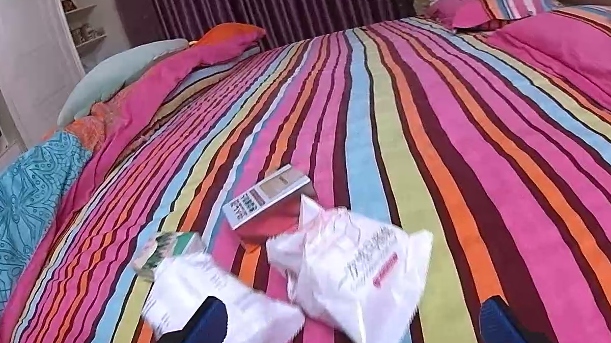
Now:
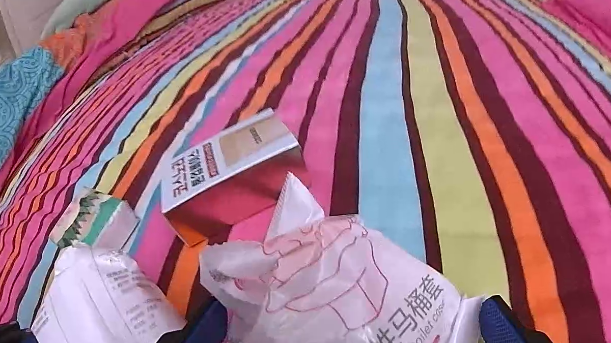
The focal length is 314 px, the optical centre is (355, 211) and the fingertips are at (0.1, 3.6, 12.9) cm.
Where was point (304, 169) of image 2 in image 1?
[316, 197]
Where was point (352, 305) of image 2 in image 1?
[344, 241]
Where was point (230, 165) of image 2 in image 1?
[271, 197]
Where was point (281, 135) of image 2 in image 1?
[299, 177]
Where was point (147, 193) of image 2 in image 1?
[209, 227]
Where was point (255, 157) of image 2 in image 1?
[285, 191]
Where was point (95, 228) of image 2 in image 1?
[178, 250]
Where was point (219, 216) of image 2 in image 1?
[265, 232]
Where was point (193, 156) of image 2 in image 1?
[244, 197]
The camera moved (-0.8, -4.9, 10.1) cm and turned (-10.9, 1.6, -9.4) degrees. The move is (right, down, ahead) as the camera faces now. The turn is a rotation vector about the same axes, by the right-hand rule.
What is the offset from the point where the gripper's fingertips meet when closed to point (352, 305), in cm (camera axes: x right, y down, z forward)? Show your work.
In image 1: (344, 241)
Lens distortion: small
With the camera's turn undone = (344, 241) rotated by (10.9, -1.6, 9.4) degrees = (335, 178)
Parallax in y = 178 - 305 = -127 px
Pixels from centre = 178 - 211 = -33 px
Depth = (focal length × move down - pixels from centre × move ahead) / parallax = (314 × (-4.9) - (-33) × 10.1) / (-127) = (-1538.6 - (-333.3)) / (-127) = -1205.3 / (-127) = 9.5 cm
Right of the camera = (x - centre x) × depth / focal length = (352 - 355) × 9.5 / 314 = -0.1 cm
Down from the camera = (y - centre y) × depth / focal length = (305 - 211) × 9.5 / 314 = 2.8 cm
From the fingertips = (right, down, depth) - fingertips = (-0.1, 2.8, 9.5) - (0.1, 3.6, 12.9) = (-0.2, -0.8, -3.4) cm
Between the fingers? maybe
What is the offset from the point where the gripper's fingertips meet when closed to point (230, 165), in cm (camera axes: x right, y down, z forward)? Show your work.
In image 1: (271, 197)
Lens distortion: small
With the camera's turn undone = (271, 197) rotated by (10.9, -1.6, 9.4) degrees = (267, 121)
Parallax in y = 121 - 165 = -44 px
Pixels from centre = 121 - 211 = -90 px
Depth = (focal length × move down - pixels from centre × move ahead) / parallax = (314 × (-4.9) - (-90) × 10.1) / (-44) = (-1538.6 - (-909)) / (-44) = -629.6 / (-44) = 14.3 cm
Right of the camera ≈ -6.1 cm
Down from the camera ≈ -2.2 cm
From the fingertips = (right, down, depth) - fingertips = (-6.1, -2.2, 14.3) - (0.1, 3.6, 12.9) = (-6.2, -5.8, 1.4) cm
Between the fingers? no
